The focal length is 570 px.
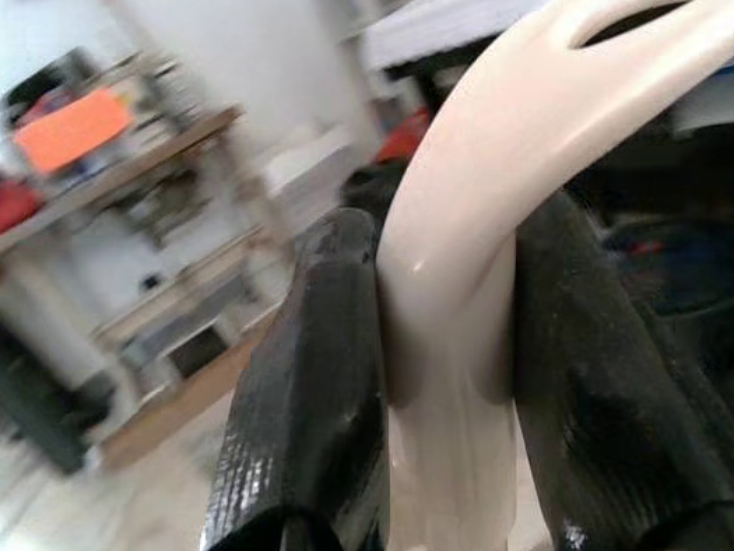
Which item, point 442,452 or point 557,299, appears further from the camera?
point 442,452

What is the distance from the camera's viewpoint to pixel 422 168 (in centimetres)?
6.9

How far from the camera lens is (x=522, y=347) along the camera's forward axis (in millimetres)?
72

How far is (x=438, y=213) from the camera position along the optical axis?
0.065 meters

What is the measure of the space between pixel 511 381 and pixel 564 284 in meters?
0.022

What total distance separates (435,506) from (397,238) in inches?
2.15

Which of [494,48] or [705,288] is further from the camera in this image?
[705,288]

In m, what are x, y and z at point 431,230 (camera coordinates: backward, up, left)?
(-0.066, 0.005, -0.007)

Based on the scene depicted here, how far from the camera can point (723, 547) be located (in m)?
0.066

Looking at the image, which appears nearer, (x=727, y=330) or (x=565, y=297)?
(x=565, y=297)

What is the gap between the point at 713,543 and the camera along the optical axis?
6.6cm

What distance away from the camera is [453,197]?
0.064m

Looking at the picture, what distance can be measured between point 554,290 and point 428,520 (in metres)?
0.059

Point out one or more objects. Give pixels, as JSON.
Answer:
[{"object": "white curved handle", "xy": [495, 160]}]

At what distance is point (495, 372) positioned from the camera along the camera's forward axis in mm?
78

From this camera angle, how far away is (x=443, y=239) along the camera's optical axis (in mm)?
65

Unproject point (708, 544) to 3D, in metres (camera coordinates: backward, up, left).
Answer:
(-0.067, -0.032, -0.040)

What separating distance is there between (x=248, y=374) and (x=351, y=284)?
0.015 meters
